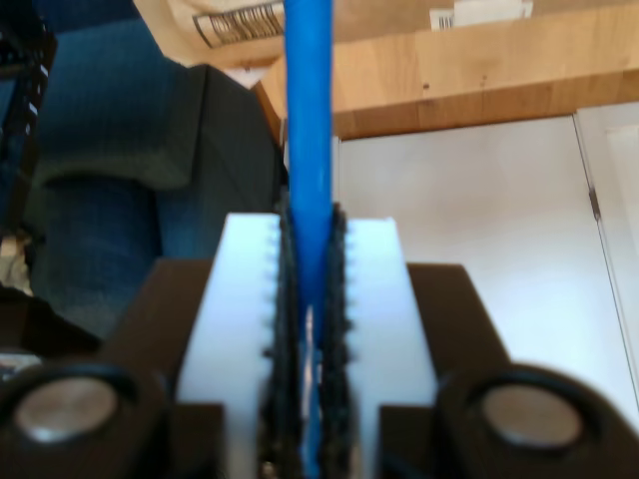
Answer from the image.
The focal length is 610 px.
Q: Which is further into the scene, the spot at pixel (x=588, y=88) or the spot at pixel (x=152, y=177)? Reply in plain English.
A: Comparing the spot at pixel (x=588, y=88) with the spot at pixel (x=152, y=177), the object at greater depth is the spot at pixel (x=588, y=88).
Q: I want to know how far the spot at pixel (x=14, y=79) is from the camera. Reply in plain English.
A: From where the picture was taken, the spot at pixel (x=14, y=79) is about 506 mm away.
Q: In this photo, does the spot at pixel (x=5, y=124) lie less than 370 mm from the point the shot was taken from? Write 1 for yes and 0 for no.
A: 0
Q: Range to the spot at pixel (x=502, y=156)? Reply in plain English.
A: The distance between the lens and the spot at pixel (x=502, y=156) is 1852 mm.
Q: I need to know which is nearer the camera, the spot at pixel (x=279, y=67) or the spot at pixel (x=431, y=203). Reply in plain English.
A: Weighing the spot at pixel (x=279, y=67) against the spot at pixel (x=431, y=203) for camera distance, the nearer is the spot at pixel (x=279, y=67).
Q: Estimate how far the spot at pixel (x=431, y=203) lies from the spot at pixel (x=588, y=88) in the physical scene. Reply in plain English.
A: As the crow flies, the spot at pixel (x=588, y=88) to the spot at pixel (x=431, y=203) is 542 mm.
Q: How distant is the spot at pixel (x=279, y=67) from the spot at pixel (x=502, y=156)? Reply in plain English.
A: The direct distance between the spot at pixel (x=502, y=156) and the spot at pixel (x=279, y=67) works out to 1437 mm.
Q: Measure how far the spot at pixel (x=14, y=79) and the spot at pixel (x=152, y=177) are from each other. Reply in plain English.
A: The vector from the spot at pixel (x=14, y=79) to the spot at pixel (x=152, y=177) has a length of 560 mm.
